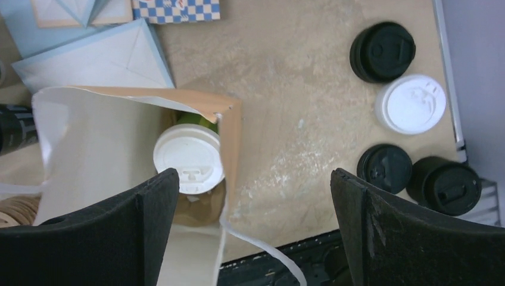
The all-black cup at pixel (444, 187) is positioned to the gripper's right.
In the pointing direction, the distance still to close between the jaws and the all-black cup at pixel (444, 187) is 11.5 cm.
